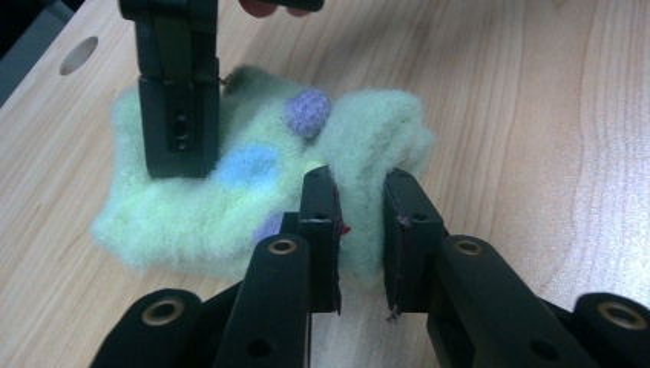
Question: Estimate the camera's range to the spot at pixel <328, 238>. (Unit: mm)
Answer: 74 mm, roughly.

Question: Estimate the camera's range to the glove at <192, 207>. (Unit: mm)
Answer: 116 mm, roughly.

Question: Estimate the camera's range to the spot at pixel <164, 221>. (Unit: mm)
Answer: 115 mm, roughly.

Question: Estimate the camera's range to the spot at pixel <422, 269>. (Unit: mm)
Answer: 75 mm, roughly.

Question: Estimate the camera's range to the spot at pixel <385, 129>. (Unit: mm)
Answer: 94 mm, roughly.

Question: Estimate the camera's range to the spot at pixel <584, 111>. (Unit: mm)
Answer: 114 mm, roughly.

